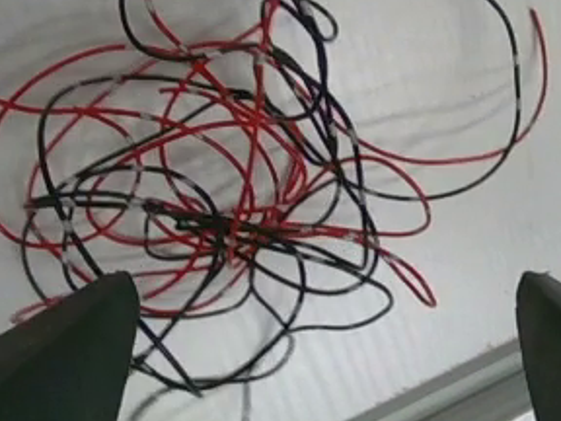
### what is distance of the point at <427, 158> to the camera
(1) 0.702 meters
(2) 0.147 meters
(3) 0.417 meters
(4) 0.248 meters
4

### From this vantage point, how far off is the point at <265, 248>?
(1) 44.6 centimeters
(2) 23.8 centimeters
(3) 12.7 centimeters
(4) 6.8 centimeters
2

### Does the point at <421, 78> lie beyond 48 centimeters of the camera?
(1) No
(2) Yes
1

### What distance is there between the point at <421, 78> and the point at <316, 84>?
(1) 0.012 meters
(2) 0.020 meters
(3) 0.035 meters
3

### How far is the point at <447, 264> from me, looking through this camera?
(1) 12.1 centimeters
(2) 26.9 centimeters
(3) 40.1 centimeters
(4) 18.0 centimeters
2

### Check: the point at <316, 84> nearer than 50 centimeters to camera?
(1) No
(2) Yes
2

